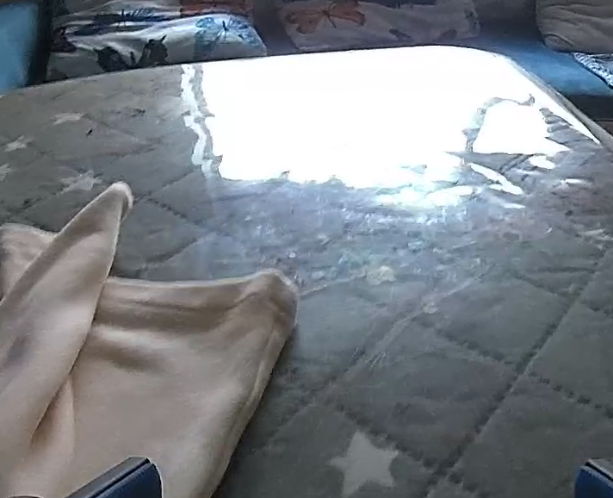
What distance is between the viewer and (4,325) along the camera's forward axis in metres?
0.20

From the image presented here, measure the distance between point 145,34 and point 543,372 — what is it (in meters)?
1.58

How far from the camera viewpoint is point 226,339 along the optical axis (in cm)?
22.0

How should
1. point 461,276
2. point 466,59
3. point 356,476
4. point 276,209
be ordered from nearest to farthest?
1. point 356,476
2. point 461,276
3. point 276,209
4. point 466,59

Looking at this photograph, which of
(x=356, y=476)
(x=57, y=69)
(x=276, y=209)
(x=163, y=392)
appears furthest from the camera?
(x=57, y=69)

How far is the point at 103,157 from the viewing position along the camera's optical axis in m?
0.38

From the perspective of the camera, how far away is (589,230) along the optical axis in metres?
0.30

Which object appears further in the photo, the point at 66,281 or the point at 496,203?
the point at 496,203

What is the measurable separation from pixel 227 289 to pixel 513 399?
0.365ft

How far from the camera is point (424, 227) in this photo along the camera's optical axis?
0.30m

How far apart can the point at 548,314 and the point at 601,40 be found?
1.83 meters

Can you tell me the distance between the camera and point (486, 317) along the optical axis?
0.794ft

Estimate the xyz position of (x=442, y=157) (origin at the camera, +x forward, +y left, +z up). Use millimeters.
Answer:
(366, -79, 55)

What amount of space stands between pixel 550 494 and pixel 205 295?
5.58 inches

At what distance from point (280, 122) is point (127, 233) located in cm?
15.1

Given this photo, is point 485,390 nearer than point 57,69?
Yes

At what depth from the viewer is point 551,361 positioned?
220mm

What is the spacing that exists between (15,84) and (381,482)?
1.57 meters

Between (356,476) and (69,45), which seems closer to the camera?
(356,476)

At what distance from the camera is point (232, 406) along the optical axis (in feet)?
0.63

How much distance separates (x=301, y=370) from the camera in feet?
0.73

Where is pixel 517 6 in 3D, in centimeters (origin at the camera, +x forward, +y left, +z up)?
(190.6, -67.2, 81.1)

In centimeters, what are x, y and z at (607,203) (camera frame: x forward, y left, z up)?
(32.0, -16.3, 2.7)
